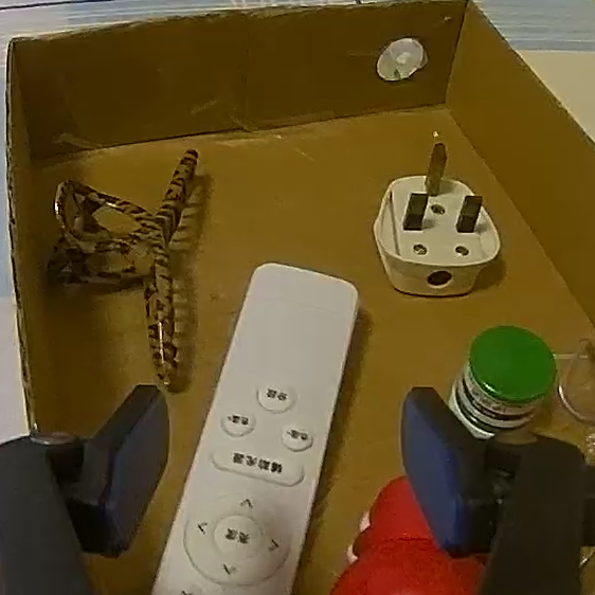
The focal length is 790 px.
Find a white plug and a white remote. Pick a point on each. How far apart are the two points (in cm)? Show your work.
White plug: pixel (436, 238), depth: about 30.5 cm
White remote: pixel (236, 539), depth: about 22.0 cm
Difference in the image plane: about 11.3 cm
Depth difference = 30.5 - 22.0 = 8.5 cm
Total distance = sqrt(difference in the image plane^2 + depth difference^2) = sqrt(11.3^2 + 8.5^2) = 14.1 cm
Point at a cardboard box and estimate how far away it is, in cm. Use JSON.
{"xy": [301, 138], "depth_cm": 37.1}
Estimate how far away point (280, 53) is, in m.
0.351
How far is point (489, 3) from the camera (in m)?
0.483
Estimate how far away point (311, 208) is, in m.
0.339
